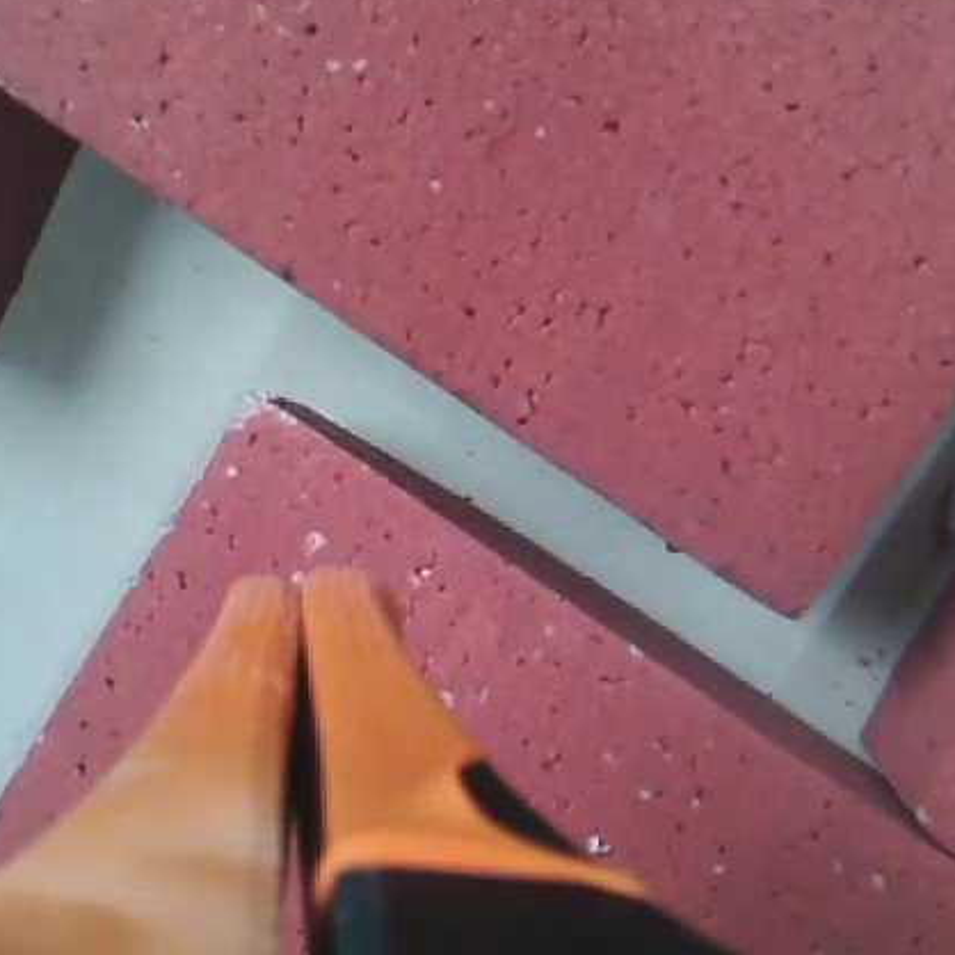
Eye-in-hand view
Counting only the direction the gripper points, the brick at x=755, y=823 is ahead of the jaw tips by 0.043 m.
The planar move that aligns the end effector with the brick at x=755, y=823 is 0.072 m right and 0.062 m down.
